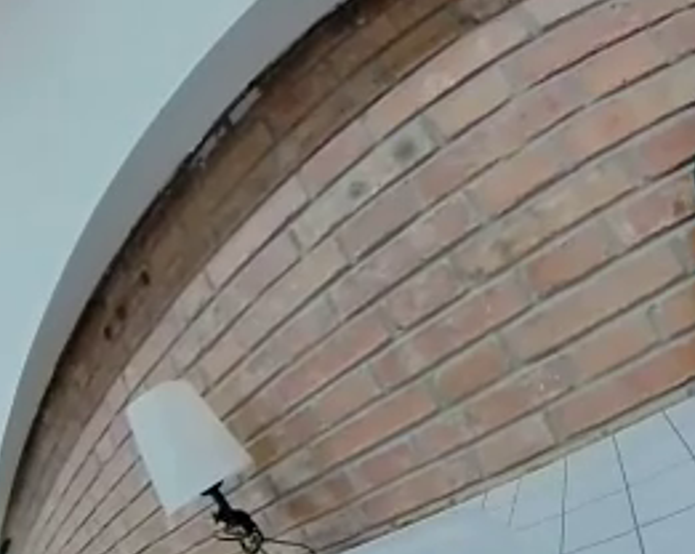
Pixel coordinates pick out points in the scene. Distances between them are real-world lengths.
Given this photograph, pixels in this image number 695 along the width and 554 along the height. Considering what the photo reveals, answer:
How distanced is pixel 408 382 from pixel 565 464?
0.242 m

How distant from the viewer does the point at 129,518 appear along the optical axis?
95.2 cm

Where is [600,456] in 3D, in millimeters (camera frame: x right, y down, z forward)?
(273, 186, 349)

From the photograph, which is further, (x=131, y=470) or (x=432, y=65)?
(x=131, y=470)

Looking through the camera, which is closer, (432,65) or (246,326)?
(432,65)

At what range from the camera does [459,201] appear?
1.694 ft

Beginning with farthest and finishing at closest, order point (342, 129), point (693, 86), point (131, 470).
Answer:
point (131, 470) → point (342, 129) → point (693, 86)

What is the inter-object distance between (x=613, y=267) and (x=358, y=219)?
342mm

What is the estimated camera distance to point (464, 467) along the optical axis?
500 mm

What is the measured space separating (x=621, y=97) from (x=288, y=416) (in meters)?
0.657

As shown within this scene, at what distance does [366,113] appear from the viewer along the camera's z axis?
58.5 centimetres

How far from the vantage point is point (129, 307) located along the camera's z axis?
33.74 inches

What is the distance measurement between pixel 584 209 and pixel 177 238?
0.669 metres

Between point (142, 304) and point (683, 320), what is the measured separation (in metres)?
0.923

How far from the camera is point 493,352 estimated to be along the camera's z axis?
0.487 m

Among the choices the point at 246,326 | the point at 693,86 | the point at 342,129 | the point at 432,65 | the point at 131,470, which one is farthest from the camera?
the point at 131,470

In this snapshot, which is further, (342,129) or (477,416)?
(342,129)

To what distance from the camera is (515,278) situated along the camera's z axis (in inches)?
18.77

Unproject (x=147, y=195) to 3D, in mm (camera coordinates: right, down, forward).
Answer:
(-340, -148, 723)

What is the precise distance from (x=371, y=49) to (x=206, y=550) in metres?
1.006

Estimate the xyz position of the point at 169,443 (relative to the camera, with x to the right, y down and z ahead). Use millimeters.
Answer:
(-274, 225, 567)

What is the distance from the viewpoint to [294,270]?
0.640 m

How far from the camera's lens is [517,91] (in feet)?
1.589
